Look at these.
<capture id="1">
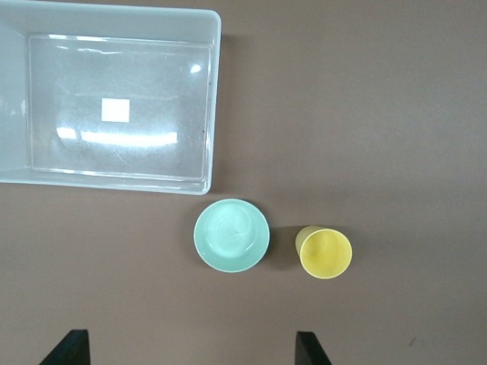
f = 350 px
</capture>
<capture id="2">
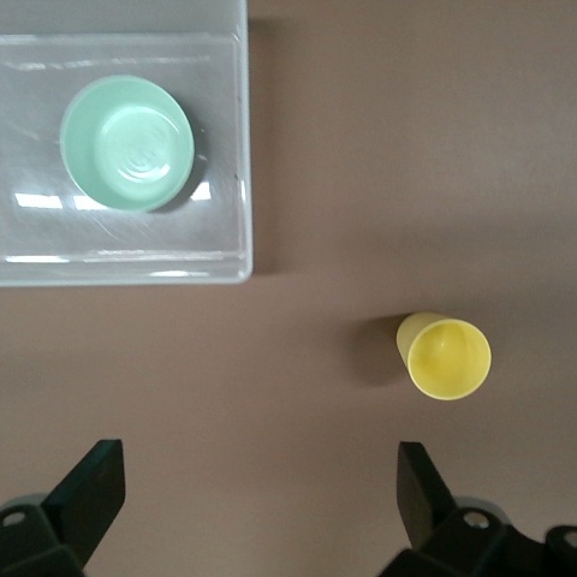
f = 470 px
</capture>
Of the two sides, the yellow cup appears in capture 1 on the right.
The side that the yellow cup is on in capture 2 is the right.
